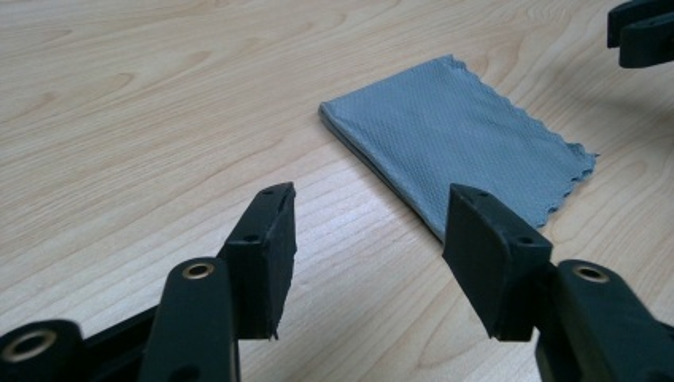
In camera coordinates, the cloth at 457,147 has a depth of 20.1 cm.
Point 193,104 sits 20.1 cm from the camera.
The distance of point 436,314 from the cloth at 457,147 is about 10.0 cm.
In terms of distance to the camera, between point 182,196 and point 379,314 the larger belongs to point 182,196.
As the crow flies, point 379,314 to point 404,70 is 16.1 cm.
Of the pair point 436,314 and point 404,70, the one farther out is point 404,70.
The camera sees point 534,66 at a depth of 27.0 cm.
